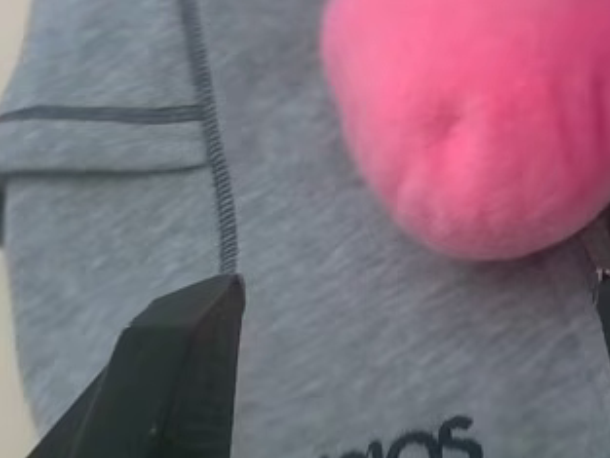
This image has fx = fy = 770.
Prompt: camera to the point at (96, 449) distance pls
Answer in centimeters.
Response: Close to 6.4 cm.

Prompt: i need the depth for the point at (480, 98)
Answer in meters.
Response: 0.116 m from the camera.

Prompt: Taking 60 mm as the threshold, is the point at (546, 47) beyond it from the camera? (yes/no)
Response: yes

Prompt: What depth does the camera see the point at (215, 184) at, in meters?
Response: Close to 0.198 m.

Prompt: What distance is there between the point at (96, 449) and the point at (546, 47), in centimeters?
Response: Just about 8.5 cm.

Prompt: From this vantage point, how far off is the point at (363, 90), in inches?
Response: 5.2 in or so.

